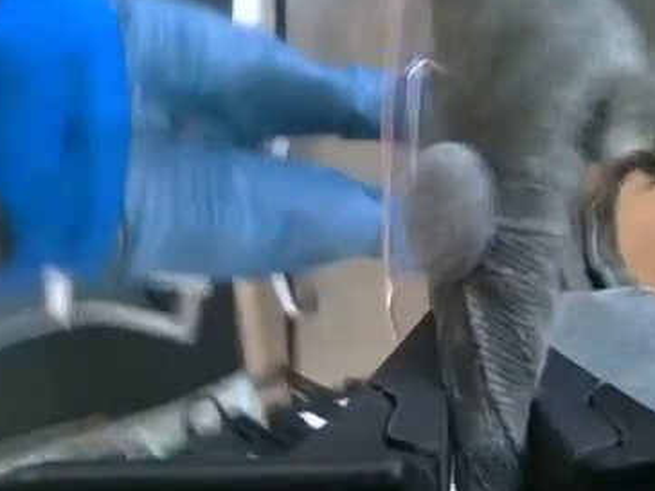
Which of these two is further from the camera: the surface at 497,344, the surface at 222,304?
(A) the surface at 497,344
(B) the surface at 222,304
B
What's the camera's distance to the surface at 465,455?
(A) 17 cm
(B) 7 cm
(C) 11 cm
B
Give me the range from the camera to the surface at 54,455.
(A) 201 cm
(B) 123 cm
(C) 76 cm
A
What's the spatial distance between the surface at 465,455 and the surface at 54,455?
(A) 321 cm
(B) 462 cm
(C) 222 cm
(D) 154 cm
C
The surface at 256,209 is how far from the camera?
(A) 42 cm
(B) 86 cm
B
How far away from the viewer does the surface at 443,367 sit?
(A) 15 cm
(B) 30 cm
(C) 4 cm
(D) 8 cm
D
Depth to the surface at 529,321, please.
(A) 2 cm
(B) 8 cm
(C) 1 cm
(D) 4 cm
B
